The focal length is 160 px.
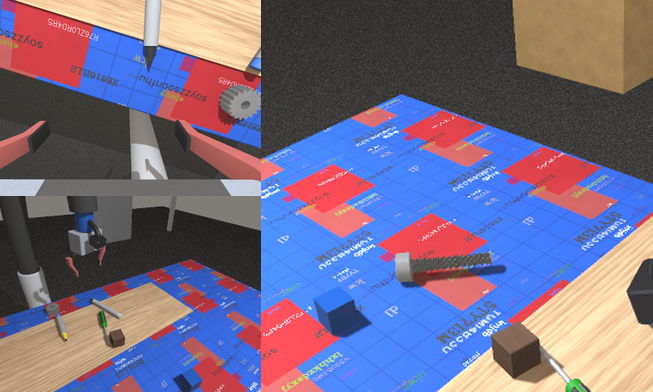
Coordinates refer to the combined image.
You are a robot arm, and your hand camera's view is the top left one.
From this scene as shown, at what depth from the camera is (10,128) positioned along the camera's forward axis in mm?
955

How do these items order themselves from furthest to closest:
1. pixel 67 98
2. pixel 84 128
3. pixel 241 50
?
pixel 84 128 → pixel 67 98 → pixel 241 50

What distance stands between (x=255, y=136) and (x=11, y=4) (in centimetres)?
33.2

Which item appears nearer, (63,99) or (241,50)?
(241,50)

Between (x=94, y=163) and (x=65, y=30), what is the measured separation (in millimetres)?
1024

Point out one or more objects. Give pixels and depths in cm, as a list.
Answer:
- gear (236, 99): 18.4 cm

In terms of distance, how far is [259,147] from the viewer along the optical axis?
0.759ft

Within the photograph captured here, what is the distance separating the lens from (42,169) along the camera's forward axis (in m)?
1.062

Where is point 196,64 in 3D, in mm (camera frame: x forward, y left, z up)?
(191, -75, 39)

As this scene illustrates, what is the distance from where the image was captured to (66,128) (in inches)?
37.85

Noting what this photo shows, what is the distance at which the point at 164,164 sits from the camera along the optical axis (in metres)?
1.066

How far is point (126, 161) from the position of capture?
1051 mm

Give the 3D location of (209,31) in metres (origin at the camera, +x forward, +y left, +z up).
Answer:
(0.176, -0.083, 0.070)

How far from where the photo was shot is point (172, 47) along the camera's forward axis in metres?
0.181

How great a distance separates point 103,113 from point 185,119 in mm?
756

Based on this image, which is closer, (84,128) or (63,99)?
(63,99)

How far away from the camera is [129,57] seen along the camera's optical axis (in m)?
0.186

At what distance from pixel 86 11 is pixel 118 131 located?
2.831 feet
